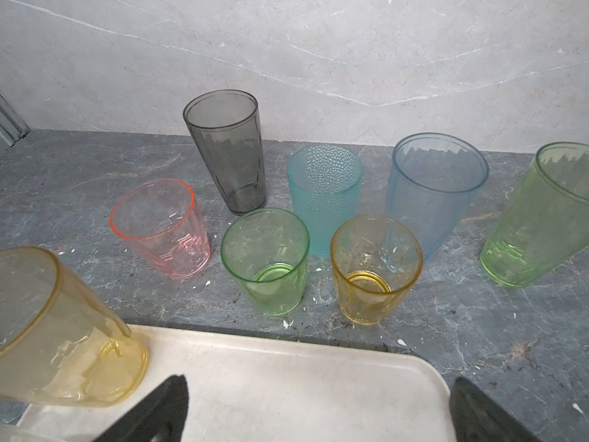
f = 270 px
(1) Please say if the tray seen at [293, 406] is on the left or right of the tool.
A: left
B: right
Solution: A
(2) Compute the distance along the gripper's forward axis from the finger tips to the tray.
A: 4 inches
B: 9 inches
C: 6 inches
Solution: A
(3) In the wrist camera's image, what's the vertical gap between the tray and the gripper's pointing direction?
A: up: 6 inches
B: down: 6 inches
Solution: B
